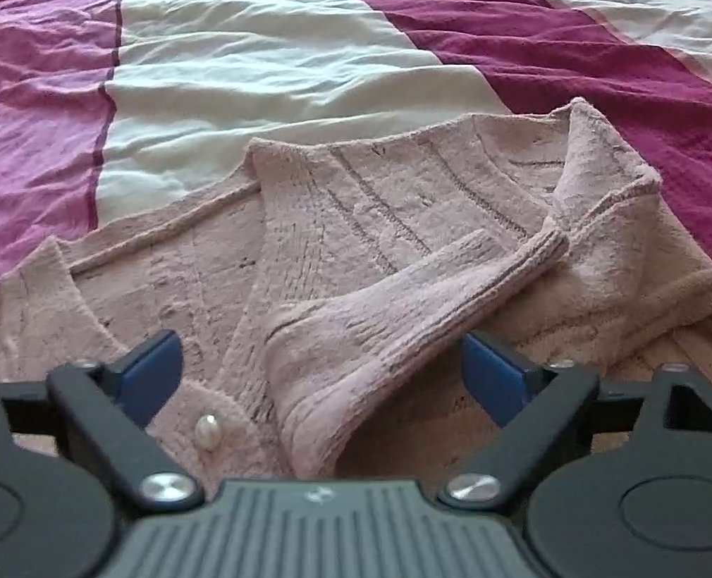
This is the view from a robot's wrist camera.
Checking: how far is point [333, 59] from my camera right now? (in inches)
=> 16.4
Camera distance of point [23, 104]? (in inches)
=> 18.8
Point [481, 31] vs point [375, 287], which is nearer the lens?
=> point [375, 287]
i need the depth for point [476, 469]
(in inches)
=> 2.7
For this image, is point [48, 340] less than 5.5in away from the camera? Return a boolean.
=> False
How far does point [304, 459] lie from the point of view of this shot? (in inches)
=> 6.4
